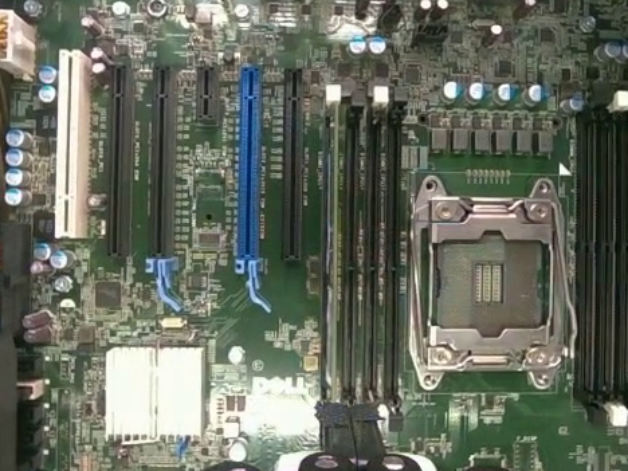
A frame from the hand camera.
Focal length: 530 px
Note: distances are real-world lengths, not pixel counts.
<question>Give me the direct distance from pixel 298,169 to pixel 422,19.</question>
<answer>9.6 centimetres</answer>
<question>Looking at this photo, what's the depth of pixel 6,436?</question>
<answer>Its depth is about 22.4 centimetres.</answer>
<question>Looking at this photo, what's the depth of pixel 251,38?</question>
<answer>I'd estimate 25.6 centimetres.</answer>
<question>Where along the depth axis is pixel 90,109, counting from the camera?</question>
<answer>25.4 centimetres from the camera.</answer>
